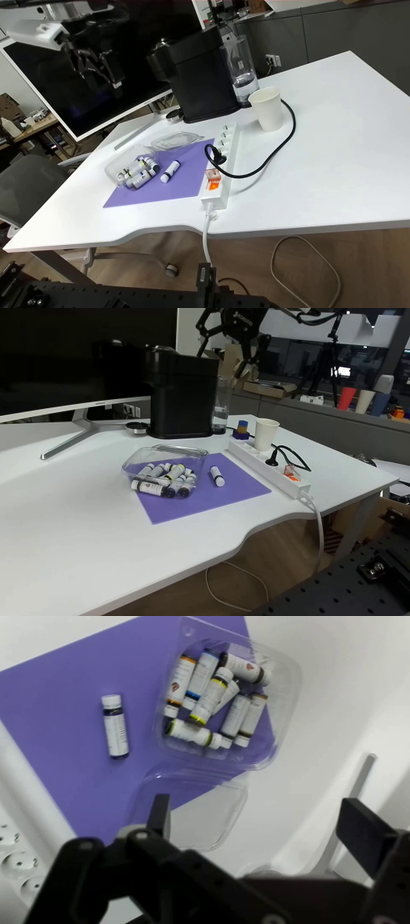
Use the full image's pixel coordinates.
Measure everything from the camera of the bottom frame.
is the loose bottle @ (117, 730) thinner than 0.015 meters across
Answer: No.
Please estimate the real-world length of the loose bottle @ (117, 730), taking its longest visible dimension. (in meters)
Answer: 0.077
